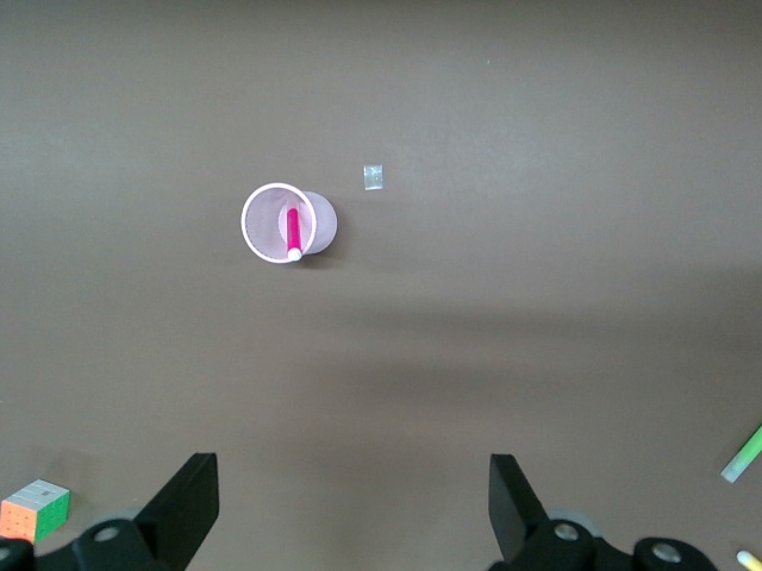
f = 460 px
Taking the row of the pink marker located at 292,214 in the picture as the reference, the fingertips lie below it.
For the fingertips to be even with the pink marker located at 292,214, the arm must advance 41 cm.
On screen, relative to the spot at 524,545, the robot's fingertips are higher.
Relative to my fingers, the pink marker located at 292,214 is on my left.
